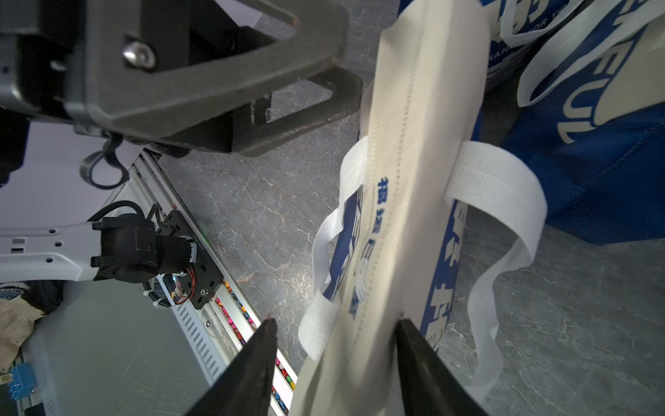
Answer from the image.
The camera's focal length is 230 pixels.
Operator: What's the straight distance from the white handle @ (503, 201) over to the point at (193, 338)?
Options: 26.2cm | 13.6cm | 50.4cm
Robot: 50.4cm
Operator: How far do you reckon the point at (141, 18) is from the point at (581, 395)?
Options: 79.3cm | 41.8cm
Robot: 41.8cm
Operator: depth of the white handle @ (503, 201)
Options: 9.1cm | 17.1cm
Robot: 9.1cm
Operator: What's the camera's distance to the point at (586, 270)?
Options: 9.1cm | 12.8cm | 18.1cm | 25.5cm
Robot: 25.5cm
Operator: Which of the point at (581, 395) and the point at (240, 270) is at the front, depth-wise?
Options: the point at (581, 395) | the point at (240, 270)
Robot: the point at (581, 395)
